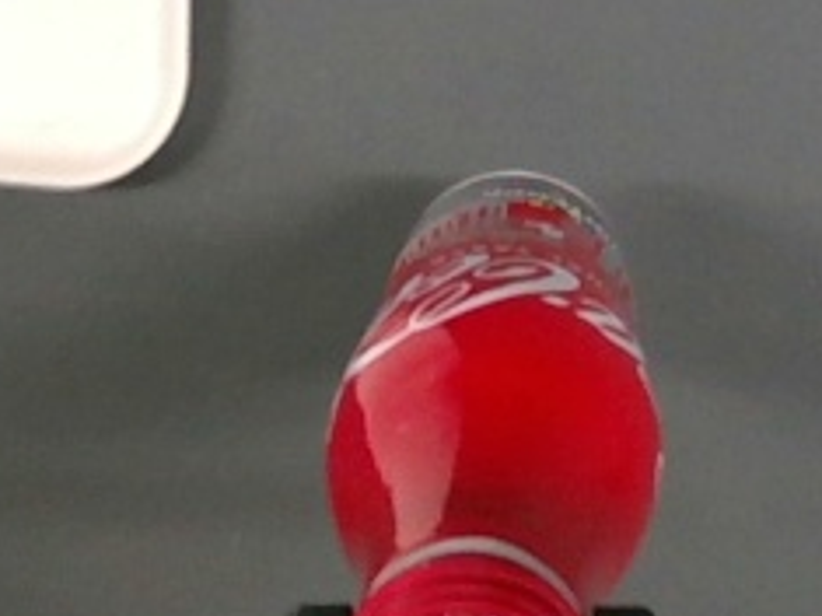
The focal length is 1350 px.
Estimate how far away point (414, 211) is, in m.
0.38
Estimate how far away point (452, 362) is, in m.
0.19
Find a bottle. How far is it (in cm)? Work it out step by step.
Location: (494, 439)
Edges: (337, 521), (645, 521)
Apparent span = 645 - 337 = 308 px
True span ≈ 4.3 cm
Distance from the camera = focal length × true span / apparent span = 1350 × 4.3 / 308 = 18.8 cm
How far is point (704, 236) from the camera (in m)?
0.38
